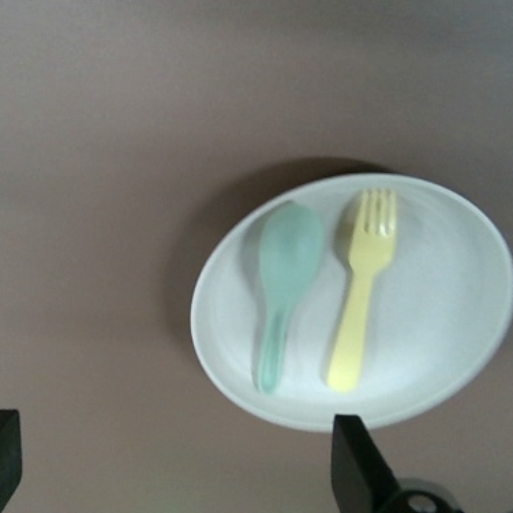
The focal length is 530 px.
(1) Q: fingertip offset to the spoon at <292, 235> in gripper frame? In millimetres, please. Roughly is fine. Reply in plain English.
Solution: 57 mm to the right, 55 mm up and 144 mm forward in the gripper frame.
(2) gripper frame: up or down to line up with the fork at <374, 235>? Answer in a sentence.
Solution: In gripper coordinates, the vertical direction toward the fork at <374, 235> is up.
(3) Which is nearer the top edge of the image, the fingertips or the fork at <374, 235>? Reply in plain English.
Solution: The fork at <374, 235> is closer to the top edge than the fingertips.
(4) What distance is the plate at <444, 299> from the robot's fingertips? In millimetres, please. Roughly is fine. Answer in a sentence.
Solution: It's 249 mm.
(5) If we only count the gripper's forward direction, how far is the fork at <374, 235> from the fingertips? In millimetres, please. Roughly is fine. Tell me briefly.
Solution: 155 mm forward.
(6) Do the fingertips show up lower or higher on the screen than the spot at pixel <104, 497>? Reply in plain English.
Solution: In the photo, the fingertips appear higher than the spot at pixel <104, 497>.
